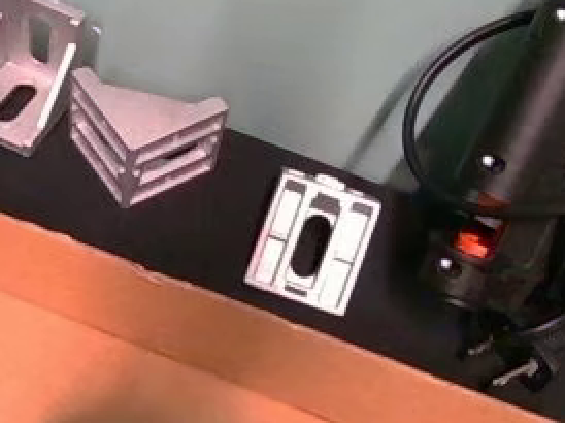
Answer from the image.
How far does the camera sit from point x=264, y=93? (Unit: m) 0.315m.
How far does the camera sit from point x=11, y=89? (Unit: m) 0.299m.
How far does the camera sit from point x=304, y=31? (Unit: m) 0.290m.
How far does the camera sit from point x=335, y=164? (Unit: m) 0.329m.
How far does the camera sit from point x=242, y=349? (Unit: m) 0.235m.
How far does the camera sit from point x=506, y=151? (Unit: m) 0.235m.
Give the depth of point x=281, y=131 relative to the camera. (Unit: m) 0.326m.
